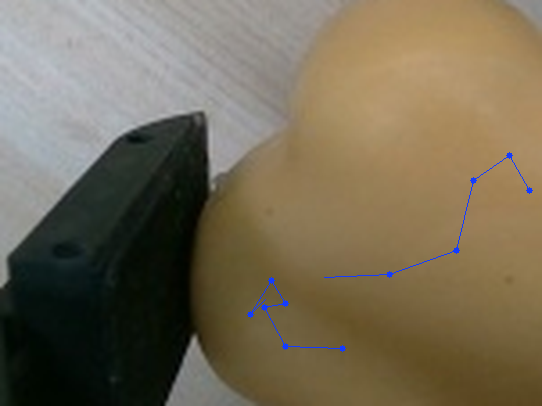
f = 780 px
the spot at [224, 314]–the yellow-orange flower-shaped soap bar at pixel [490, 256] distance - 30 mm
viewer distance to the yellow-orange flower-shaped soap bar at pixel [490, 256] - 73 mm
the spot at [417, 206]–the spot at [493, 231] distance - 8 mm
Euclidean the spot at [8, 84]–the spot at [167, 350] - 98 mm
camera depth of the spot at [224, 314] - 87 mm
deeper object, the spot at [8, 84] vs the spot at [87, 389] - The spot at [8, 84]
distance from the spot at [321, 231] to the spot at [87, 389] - 25 mm
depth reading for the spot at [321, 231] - 77 mm
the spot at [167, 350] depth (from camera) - 86 mm
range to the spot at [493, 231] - 72 mm
